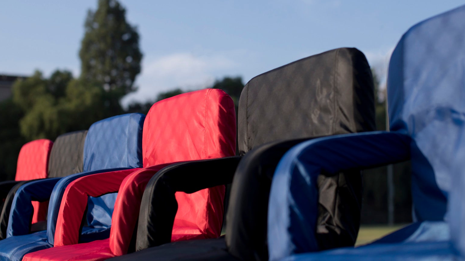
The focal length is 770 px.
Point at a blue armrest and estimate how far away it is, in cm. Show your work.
Location: (305, 176)
Endpoints: (267, 231), (389, 132)
Apparent span = sqrt((389 - 267)**2 + (231 - 132)**2) = 157 px
Actual span ~ 28.5 cm
Depth = focal length * actual span / apparent span = 770 * 28.5 / 157 = 139.8 cm
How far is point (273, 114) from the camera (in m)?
1.921
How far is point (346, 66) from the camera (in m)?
1.722
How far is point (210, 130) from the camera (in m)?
2.029
